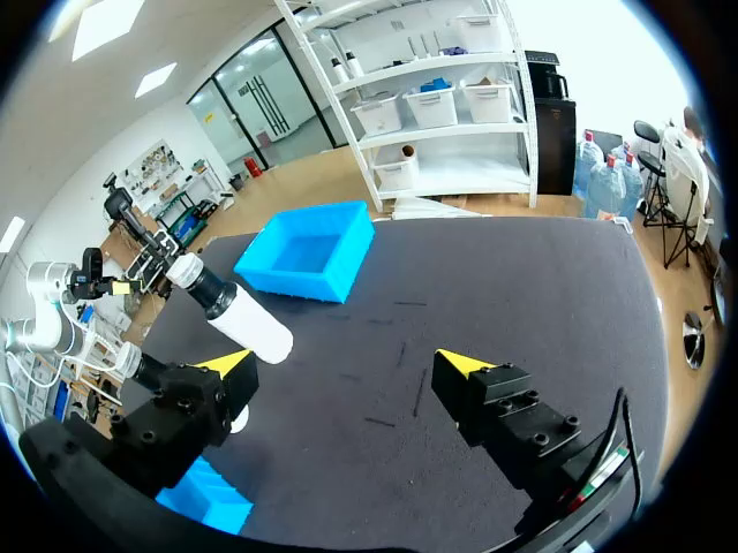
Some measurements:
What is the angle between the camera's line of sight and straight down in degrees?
44
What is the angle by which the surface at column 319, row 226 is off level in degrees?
84
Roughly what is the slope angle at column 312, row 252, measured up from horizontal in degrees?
1
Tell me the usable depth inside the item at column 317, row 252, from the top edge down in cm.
7.1
